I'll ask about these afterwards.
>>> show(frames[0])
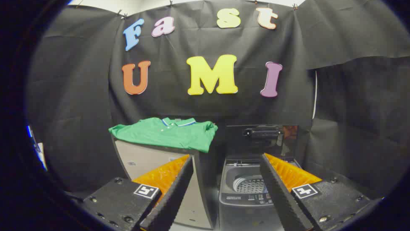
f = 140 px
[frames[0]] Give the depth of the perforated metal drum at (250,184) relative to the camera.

approx. 49.7 centimeters

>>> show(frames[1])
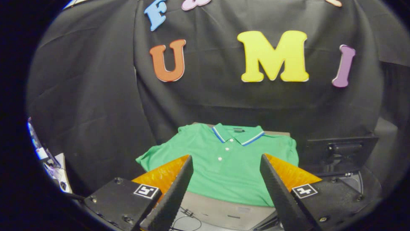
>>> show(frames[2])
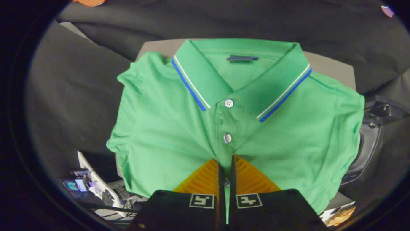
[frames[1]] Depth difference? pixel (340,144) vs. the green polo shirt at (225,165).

approx. 26.6 centimeters

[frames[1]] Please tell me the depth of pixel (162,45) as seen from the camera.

approx. 82.3 centimeters

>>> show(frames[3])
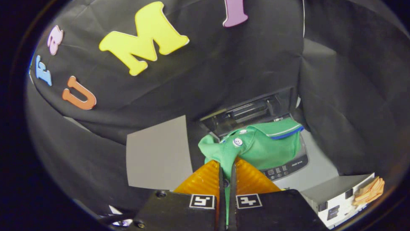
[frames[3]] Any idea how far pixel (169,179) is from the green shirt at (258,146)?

approx. 41.8 centimeters

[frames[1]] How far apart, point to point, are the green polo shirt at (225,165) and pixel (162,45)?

approx. 94.4 centimeters

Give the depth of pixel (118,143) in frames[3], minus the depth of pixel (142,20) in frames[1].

43.3 centimeters

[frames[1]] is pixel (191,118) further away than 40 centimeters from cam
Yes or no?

yes

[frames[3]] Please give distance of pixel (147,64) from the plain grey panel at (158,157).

approx. 49.5 centimeters

